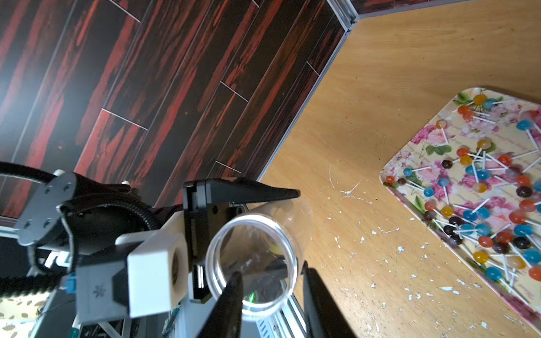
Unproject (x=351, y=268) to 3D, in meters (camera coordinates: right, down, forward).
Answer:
(0.161, 0.184, 0.407)

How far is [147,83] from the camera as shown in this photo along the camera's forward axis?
1.791ft

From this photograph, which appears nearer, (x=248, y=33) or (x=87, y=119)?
(x=87, y=119)

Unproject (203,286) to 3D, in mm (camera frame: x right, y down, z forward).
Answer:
(-57, 94, 175)

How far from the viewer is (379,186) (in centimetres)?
42.2

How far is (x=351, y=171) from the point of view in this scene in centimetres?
48.1

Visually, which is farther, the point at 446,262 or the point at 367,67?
the point at 367,67

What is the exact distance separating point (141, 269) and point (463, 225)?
40.8 centimetres

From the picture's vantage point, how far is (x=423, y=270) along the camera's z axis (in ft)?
1.068

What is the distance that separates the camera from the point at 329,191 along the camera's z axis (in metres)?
0.508

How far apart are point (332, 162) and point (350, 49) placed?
35.9 centimetres

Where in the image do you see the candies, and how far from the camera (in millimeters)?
(482, 211), 296 millimeters

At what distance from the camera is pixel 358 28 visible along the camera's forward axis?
640 millimetres

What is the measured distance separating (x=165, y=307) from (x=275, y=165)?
2.041 feet

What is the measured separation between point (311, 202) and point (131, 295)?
473mm

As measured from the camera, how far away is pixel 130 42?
497 mm

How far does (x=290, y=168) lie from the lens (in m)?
0.645

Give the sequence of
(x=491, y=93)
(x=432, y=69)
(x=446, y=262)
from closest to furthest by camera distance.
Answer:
(x=446, y=262) → (x=491, y=93) → (x=432, y=69)
